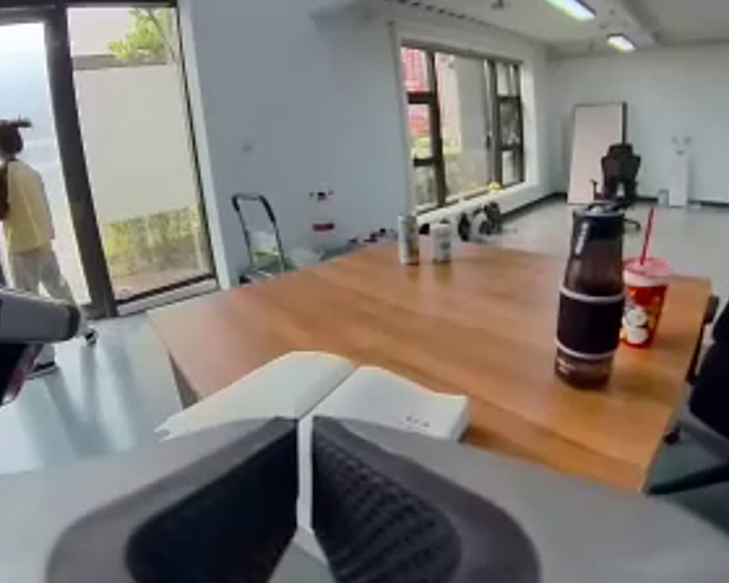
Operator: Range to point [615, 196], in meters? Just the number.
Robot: 4.55
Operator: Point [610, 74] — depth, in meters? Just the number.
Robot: 5.27
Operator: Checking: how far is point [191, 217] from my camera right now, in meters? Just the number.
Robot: 3.07
